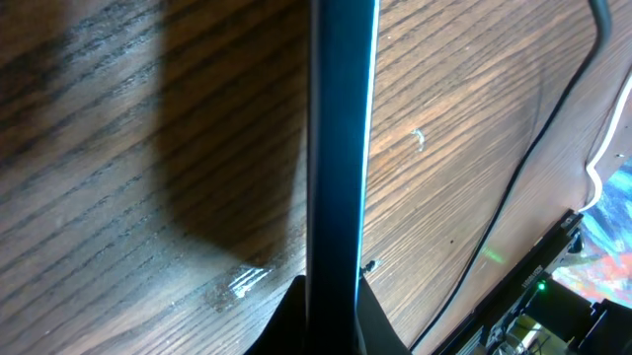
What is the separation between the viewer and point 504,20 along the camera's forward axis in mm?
167

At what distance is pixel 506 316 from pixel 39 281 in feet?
1.613

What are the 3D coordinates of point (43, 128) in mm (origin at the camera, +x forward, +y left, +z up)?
(76, 65, 12)

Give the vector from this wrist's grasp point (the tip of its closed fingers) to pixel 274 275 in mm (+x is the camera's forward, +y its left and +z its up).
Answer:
(56, 19, -12)

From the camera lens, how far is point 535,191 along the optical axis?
34.9 centimetres

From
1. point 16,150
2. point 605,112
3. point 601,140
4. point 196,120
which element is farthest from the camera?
point 601,140

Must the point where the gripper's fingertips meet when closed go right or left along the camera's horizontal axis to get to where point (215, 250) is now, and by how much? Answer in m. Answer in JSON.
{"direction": "left", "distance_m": 0.038}

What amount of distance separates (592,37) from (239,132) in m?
0.293

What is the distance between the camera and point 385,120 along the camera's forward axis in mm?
148

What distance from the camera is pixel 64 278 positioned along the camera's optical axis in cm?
9.5

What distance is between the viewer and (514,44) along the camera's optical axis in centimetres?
18.4

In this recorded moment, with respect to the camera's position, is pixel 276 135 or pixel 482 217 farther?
pixel 482 217

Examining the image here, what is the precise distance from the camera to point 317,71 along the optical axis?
52 mm

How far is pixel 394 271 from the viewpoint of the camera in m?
0.228

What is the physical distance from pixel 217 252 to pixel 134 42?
3.07 inches

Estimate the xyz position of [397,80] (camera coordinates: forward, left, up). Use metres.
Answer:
(0.140, -0.035, 0.043)

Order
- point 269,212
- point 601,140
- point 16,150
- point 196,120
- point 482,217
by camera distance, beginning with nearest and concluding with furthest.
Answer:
point 16,150, point 196,120, point 269,212, point 482,217, point 601,140

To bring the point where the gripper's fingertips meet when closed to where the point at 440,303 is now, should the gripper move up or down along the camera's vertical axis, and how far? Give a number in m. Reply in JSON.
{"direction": "down", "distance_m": 0.096}

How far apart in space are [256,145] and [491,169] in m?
0.205

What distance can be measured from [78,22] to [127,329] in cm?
10.3

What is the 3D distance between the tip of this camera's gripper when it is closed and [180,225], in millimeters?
51

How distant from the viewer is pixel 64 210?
0.285ft

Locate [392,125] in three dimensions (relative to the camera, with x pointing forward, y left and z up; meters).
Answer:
(0.152, -0.036, 0.025)

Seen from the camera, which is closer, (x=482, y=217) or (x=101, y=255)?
(x=101, y=255)

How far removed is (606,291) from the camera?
1013 millimetres

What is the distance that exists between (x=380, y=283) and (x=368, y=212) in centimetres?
7.5

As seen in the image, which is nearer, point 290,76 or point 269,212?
point 290,76
